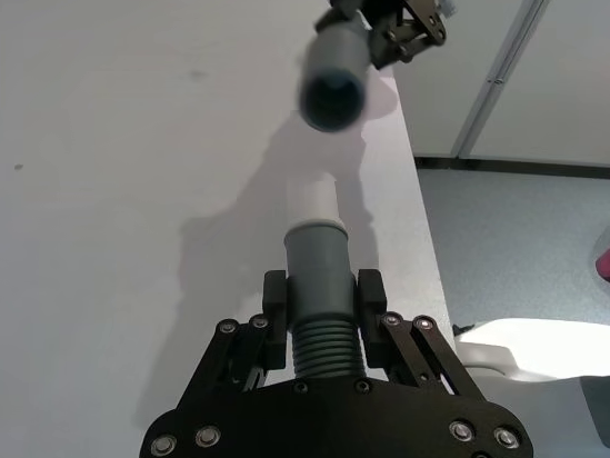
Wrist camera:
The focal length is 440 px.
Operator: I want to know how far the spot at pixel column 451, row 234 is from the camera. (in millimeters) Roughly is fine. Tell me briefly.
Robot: 1297 mm.
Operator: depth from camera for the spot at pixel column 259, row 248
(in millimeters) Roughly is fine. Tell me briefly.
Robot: The camera is 296 mm from the spot at pixel column 259, row 248.
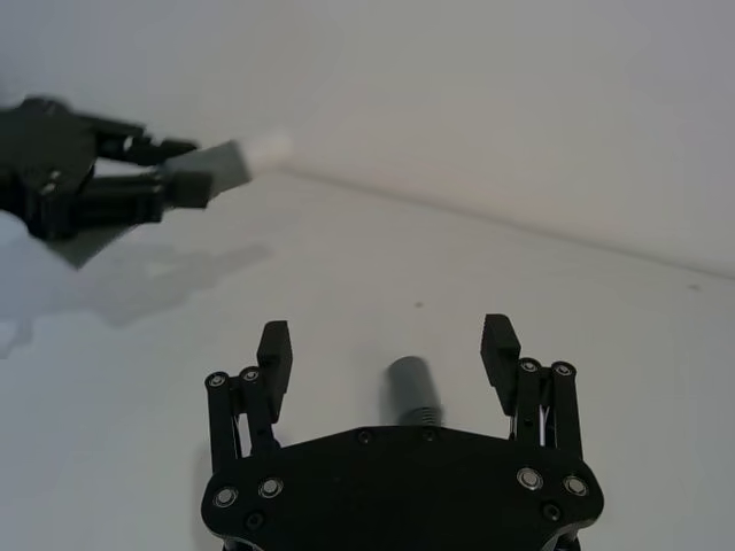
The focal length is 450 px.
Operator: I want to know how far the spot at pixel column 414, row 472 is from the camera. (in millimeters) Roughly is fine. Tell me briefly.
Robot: 103 mm.
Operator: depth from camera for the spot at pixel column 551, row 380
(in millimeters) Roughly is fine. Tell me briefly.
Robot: The camera is 148 mm from the spot at pixel column 551, row 380.
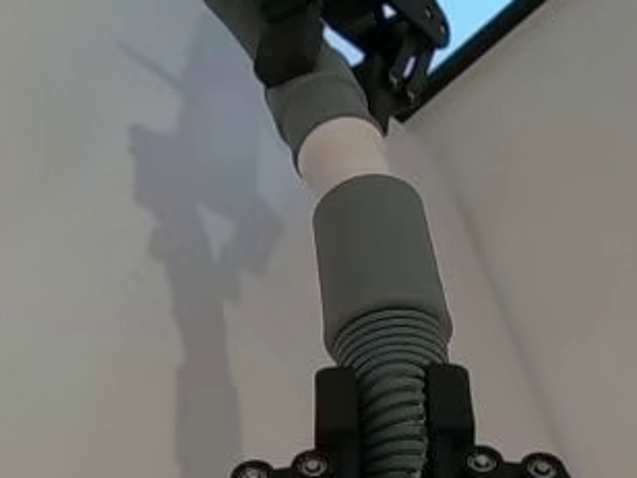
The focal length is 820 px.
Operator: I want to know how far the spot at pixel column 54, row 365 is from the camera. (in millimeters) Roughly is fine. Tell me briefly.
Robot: 298 mm.
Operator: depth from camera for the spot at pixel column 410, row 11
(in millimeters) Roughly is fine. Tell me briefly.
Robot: The camera is 293 mm from the spot at pixel column 410, row 11.
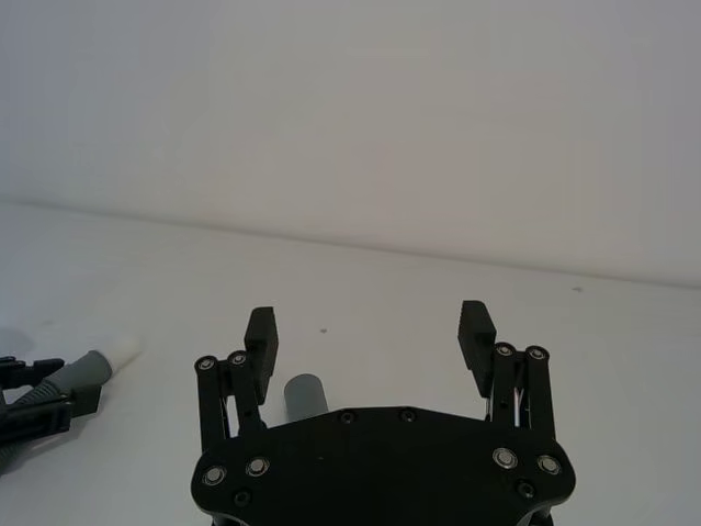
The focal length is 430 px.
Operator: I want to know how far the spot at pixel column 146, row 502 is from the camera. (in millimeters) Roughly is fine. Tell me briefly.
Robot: 226 mm.
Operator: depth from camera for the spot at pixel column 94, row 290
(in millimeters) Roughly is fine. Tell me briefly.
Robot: The camera is 415 mm from the spot at pixel column 94, row 290.
